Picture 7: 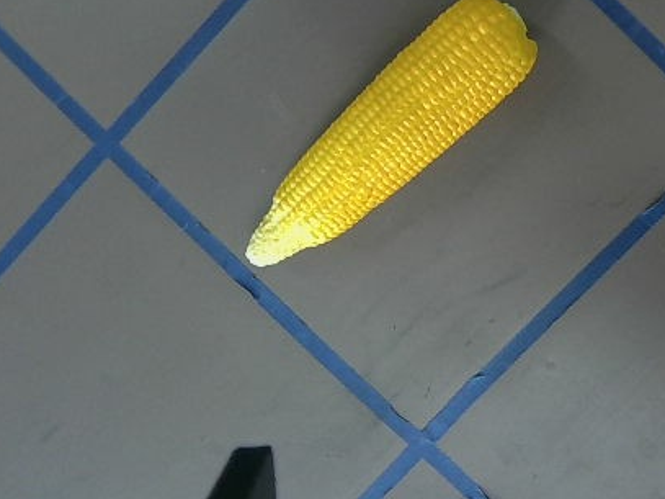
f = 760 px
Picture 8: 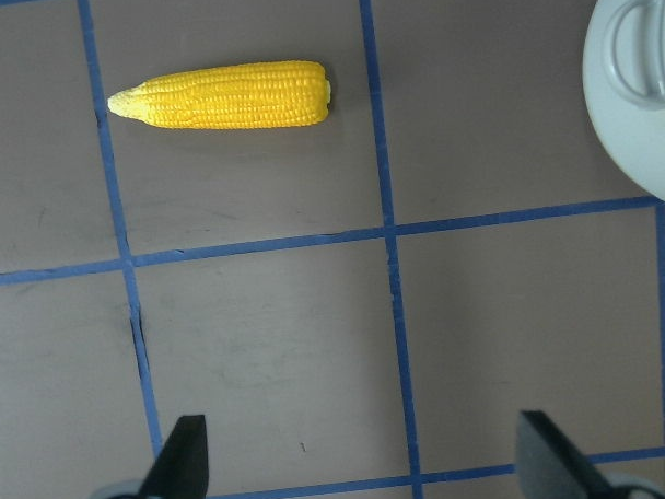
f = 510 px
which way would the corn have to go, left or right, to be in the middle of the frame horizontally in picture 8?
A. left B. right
B

